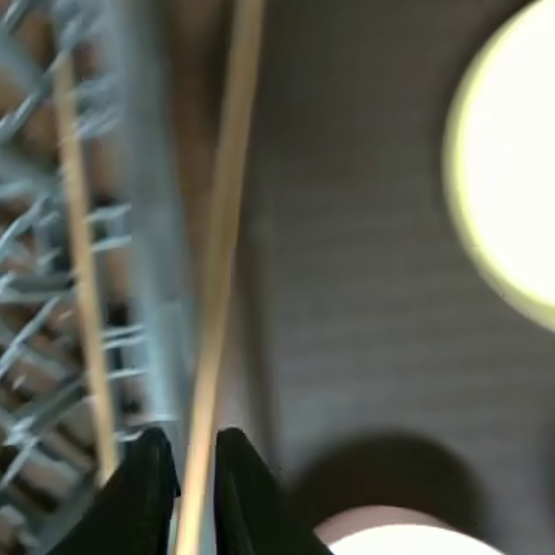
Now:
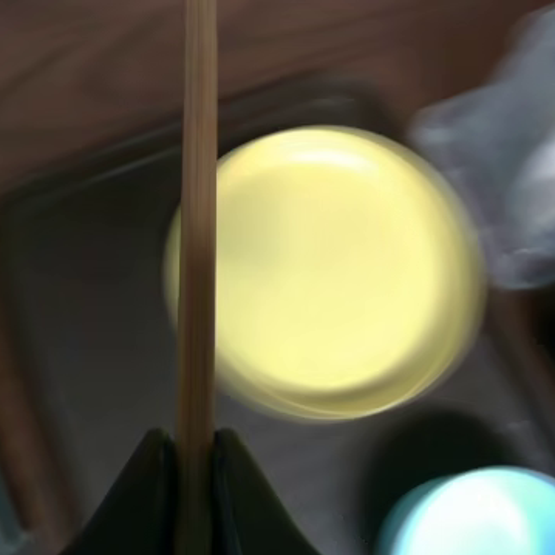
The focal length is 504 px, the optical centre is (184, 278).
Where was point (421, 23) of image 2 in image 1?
out of view
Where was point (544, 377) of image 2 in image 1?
out of view
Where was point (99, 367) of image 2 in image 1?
[321, 208]
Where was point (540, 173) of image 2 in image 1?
out of view
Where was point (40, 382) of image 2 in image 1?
[250, 206]
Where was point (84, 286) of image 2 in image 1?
[327, 108]
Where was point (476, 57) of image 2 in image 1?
out of view
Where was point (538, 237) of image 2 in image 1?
out of view
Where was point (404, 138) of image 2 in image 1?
out of view
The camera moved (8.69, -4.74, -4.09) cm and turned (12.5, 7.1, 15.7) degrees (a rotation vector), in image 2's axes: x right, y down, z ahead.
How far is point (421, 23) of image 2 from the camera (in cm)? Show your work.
In image 1: out of view, so can't triangulate
Estimated depth ≈ 37.6 cm
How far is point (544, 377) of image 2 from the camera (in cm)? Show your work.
In image 1: out of view, so can't triangulate
Estimated depth ≈ 31.9 cm
